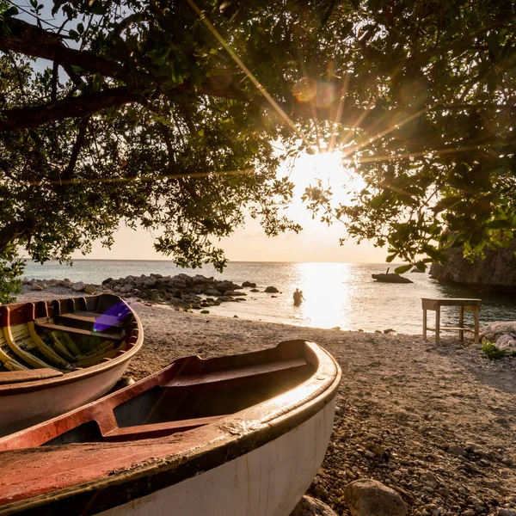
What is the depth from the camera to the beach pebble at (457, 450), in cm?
459.8
